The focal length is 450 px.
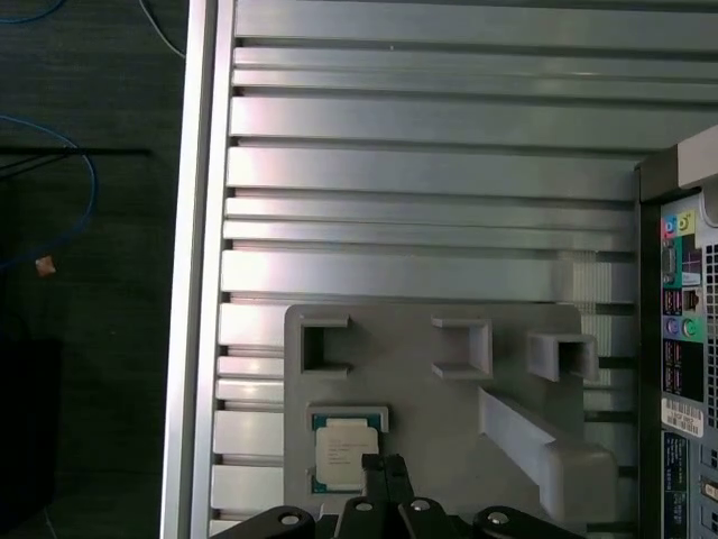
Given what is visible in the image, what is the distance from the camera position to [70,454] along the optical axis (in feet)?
3.825

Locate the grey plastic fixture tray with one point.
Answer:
[450,381]

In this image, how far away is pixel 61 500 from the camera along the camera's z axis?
1.164 metres

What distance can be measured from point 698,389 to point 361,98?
304 millimetres

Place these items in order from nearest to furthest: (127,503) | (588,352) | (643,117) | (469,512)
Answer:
(588,352) < (469,512) < (643,117) < (127,503)

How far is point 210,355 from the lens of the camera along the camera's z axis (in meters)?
0.329

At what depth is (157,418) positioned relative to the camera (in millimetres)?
1163

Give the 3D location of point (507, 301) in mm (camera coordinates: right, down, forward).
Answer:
(110, 20, 330)

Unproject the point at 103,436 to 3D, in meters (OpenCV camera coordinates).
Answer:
(-0.679, 0.428, 1.165)

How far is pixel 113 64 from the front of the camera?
123.0 centimetres

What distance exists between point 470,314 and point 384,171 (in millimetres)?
125

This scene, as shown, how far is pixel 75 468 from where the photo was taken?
3.819 feet

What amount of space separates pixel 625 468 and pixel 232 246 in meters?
0.337

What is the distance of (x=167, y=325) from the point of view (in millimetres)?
1181

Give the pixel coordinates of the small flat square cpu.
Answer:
(347,456)

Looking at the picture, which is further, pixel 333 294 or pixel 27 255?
pixel 27 255

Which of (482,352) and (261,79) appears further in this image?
(261,79)

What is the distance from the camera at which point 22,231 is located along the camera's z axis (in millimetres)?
1205

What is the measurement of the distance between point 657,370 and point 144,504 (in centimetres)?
126.5
